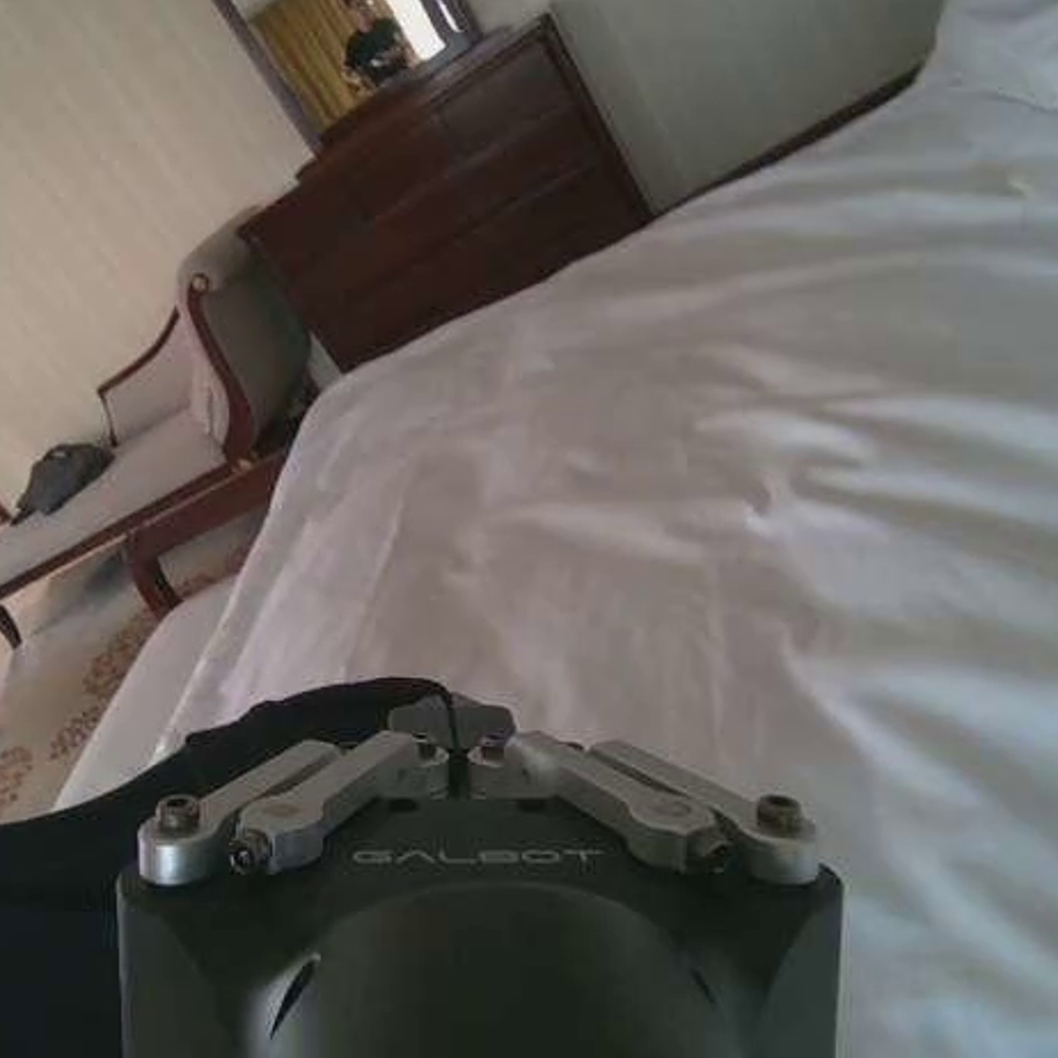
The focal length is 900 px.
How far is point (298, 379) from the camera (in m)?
3.328
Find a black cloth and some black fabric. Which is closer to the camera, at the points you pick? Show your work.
Black cloth: at (374, 51), depth ≈ 292.8 cm
Black fabric: at (69, 468), depth ≈ 354.3 cm
Comparison: 292.8 < 354.3
Answer: black cloth
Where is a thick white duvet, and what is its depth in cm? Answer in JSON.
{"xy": [766, 502], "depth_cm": 65.3}
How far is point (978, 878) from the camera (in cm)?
38.7
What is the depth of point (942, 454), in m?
0.573
